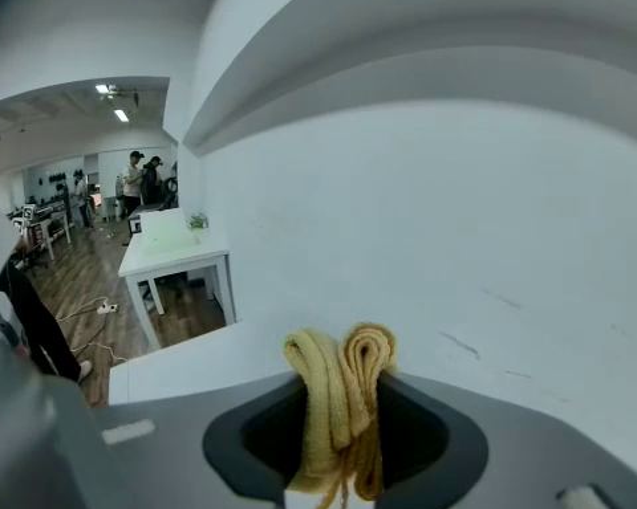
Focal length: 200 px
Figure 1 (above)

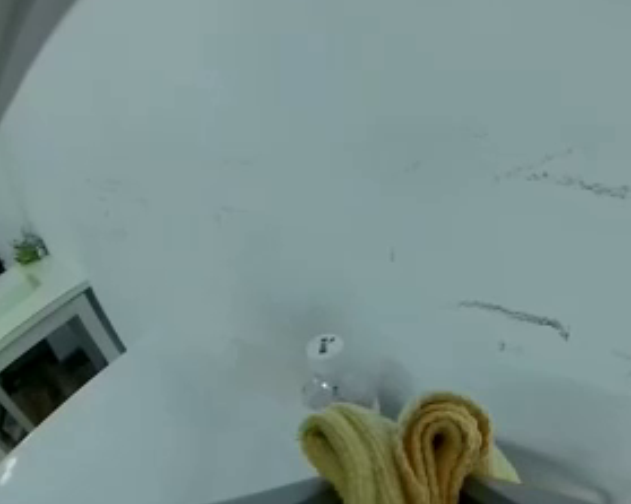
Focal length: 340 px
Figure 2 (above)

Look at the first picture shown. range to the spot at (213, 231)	1466 mm
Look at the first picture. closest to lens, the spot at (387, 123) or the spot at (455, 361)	the spot at (455, 361)
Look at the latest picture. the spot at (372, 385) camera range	339 mm
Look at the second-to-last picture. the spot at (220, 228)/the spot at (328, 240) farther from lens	the spot at (220, 228)
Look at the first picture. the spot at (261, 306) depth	892 mm
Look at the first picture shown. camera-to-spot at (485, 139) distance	190 mm
